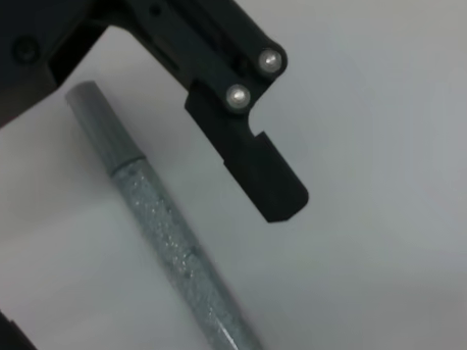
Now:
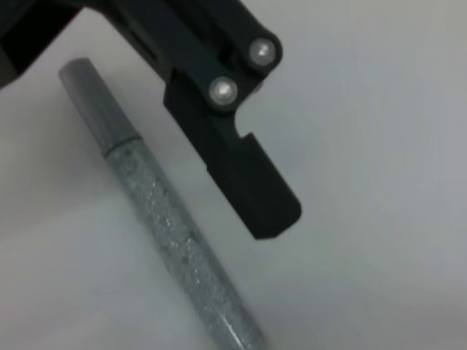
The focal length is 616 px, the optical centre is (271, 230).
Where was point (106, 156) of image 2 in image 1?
[112, 176]
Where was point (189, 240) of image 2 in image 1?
[191, 256]
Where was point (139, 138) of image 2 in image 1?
[143, 158]
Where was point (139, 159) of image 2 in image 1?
[143, 179]
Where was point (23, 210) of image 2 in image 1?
[33, 227]
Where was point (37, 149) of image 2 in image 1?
[46, 168]
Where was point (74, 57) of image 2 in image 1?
[81, 81]
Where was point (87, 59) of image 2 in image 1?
[93, 82]
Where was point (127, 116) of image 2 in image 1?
[132, 136]
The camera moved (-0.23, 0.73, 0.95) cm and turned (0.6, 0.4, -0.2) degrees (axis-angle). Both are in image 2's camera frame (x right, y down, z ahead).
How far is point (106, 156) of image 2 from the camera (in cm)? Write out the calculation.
Same point in image 1: (112, 176)
Lens distortion: small
Corrected for the turn = (112, 176) rotated by (-0.6, -0.4, 0.2) degrees = (108, 182)
Parallax in y = 182 − 156 = 26 px
Pixels from centre = 182 − 230 = -48 px
Depth = (focal length × move down − pixels from centre × move ahead) / parallax = (616 × 0.73 − (-48) × 0.95) / 26 = (449.68 − (-45.6)) / 26 = 495.28 / 26 = 19.0 cm
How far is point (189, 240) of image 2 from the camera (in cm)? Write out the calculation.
Same point in image 1: (191, 256)
Lens distortion: small
Corrected for the turn = (191, 256) rotated by (-0.6, -0.4, 0.2) degrees = (186, 262)
Parallax in y = 262 − 240 = 22 px
Pixels from centre = 262 − 230 = 32 px
Depth = (focal length × move down − pixels from centre × move ahead) / parallax = (616 × 0.73 − 32 × 0.95) / 22 = (449.68 − 30.4) / 22 = 419.28 / 22 = 19.1 cm
